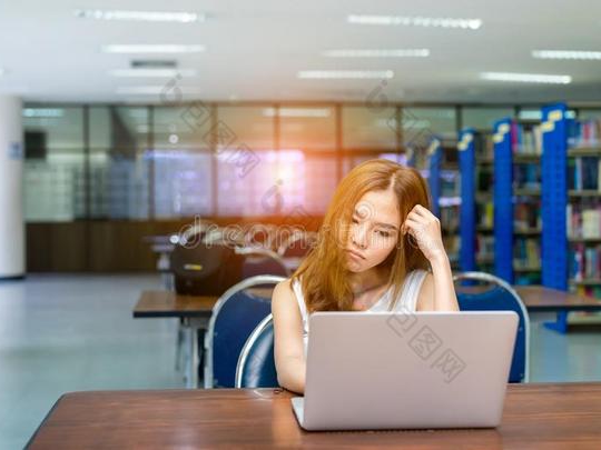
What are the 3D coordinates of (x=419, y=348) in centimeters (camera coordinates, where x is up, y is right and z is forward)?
(-17, 17, 111)

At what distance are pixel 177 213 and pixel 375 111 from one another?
11.6ft

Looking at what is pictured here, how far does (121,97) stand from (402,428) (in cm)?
1100

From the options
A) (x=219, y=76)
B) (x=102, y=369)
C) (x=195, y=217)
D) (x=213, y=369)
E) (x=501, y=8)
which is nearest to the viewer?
(x=213, y=369)

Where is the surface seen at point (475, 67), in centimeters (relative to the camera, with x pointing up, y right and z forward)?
(184, 204, 911)

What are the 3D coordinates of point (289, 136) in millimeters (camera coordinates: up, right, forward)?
(1409, -167, 12409)

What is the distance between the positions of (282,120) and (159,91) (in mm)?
2172

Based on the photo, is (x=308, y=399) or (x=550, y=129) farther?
(x=550, y=129)

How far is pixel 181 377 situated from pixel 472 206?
4.51 m

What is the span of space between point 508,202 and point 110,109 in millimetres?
7121

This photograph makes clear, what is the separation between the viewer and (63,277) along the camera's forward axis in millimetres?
11731

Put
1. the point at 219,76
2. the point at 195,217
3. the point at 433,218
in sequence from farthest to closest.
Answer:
the point at 195,217, the point at 219,76, the point at 433,218

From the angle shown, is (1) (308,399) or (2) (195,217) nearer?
(1) (308,399)

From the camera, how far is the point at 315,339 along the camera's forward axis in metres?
1.10

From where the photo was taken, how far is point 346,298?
1.61 metres

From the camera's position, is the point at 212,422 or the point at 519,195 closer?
the point at 212,422

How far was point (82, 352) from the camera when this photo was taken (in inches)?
221

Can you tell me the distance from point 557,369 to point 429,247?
3.75 m

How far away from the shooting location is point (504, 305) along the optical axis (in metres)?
2.77

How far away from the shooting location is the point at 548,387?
147cm

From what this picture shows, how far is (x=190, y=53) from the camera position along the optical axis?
8.30 meters

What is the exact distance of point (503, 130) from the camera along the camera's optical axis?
7.48m

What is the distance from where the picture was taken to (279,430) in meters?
1.17
